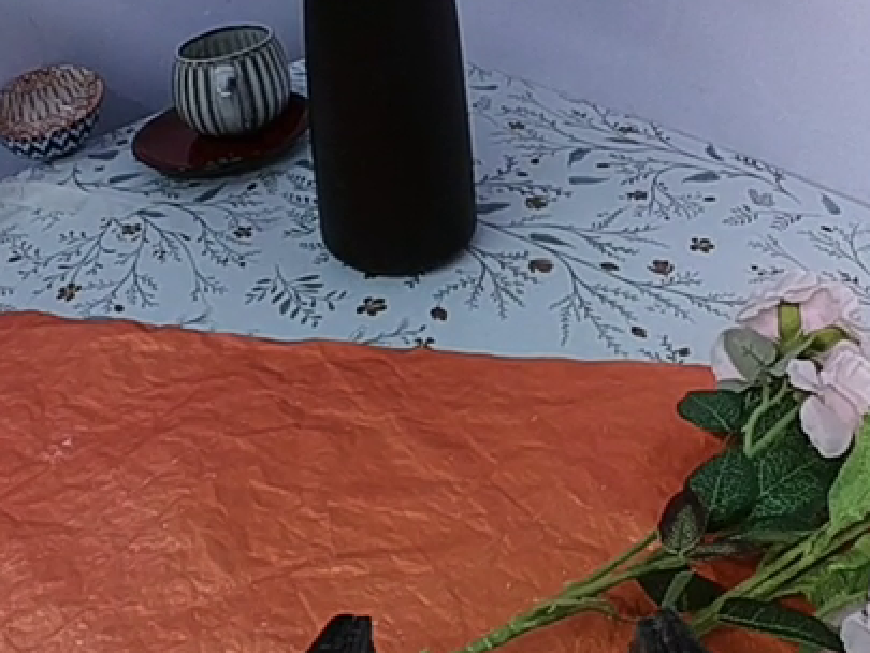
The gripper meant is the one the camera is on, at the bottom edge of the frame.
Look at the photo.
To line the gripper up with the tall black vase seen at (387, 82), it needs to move 5.4 centimetres left.
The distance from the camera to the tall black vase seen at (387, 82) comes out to 36.8 centimetres.
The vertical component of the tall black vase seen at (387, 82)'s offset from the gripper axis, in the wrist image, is 1.8 centimetres up.
